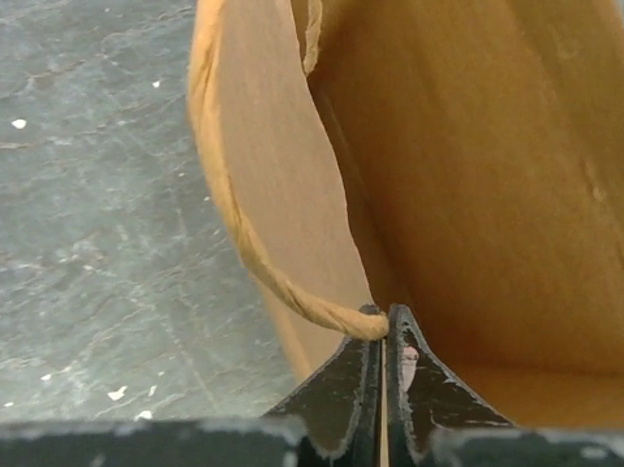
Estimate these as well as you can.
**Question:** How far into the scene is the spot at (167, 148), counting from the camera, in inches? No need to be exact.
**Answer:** About 18 in

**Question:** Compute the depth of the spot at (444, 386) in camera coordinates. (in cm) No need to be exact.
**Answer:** About 9 cm

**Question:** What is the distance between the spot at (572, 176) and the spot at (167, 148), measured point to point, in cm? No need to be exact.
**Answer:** About 31 cm

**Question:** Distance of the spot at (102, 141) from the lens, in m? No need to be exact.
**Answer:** About 0.44 m

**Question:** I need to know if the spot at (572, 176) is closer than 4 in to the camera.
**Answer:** No

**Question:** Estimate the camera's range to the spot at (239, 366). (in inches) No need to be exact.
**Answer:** About 17 in

